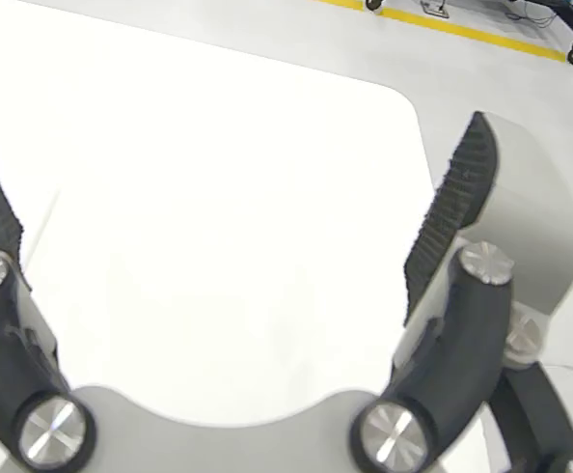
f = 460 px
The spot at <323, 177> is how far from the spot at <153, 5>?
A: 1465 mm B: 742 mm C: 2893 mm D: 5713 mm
A
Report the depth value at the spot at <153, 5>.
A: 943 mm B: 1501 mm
B
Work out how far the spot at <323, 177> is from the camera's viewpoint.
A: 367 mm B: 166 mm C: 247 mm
A
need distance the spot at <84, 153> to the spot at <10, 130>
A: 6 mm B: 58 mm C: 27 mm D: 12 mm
B
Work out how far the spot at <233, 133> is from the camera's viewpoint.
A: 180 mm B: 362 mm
B
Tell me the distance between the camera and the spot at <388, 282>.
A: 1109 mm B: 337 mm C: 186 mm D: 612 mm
B
